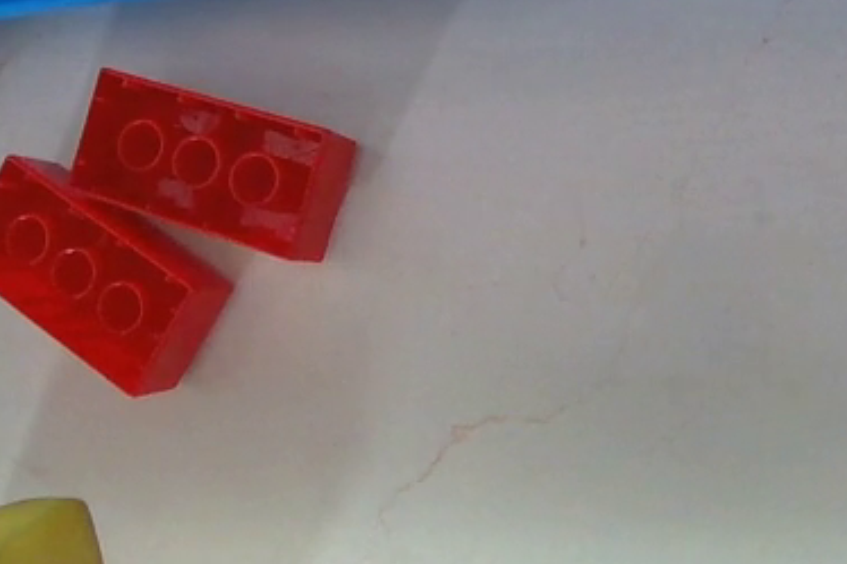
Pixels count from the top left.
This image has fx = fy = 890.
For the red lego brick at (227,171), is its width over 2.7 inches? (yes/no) No
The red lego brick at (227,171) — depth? 8.3 inches
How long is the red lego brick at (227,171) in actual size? 2.6 inches
